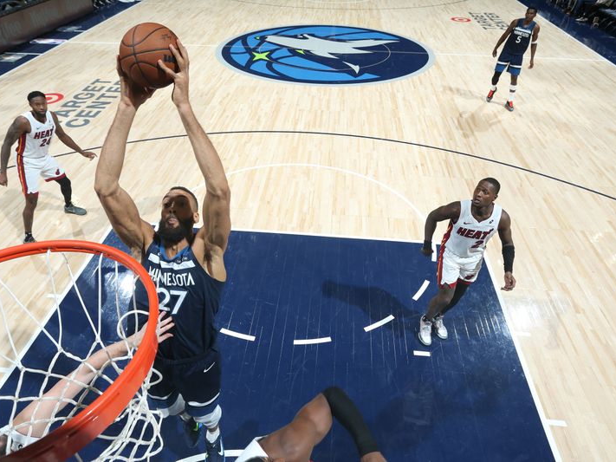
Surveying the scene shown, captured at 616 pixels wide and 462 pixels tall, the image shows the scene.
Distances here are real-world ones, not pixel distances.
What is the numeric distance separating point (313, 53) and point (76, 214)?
7.99 meters

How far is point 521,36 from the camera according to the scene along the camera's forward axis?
26.2 ft

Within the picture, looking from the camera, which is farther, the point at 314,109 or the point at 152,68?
the point at 314,109

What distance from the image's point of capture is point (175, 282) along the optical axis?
2325 millimetres

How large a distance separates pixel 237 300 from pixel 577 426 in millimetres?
3106

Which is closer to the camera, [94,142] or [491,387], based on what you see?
[491,387]

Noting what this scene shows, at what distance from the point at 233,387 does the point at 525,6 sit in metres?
18.1

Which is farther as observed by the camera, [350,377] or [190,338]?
[350,377]

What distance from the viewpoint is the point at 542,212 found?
5915 mm

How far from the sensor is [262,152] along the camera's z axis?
7.02 metres

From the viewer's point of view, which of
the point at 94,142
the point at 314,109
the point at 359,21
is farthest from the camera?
the point at 359,21

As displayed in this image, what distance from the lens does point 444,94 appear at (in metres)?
9.33

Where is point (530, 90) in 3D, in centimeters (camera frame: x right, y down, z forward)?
(487, -308, 961)

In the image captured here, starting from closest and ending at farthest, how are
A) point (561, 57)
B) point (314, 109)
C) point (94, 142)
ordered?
1. point (94, 142)
2. point (314, 109)
3. point (561, 57)

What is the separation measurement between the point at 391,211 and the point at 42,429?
4.61 meters

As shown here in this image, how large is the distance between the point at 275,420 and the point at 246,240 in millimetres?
2293

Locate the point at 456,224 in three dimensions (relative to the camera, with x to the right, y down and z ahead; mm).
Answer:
(1243, -58, 3661)

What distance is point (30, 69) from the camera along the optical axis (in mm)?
9736

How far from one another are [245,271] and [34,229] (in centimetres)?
279

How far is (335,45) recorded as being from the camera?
11822 millimetres

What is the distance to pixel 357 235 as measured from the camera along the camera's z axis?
17.5ft

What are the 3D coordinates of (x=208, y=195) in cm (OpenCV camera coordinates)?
(-49, -18, 212)

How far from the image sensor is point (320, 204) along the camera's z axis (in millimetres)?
5892
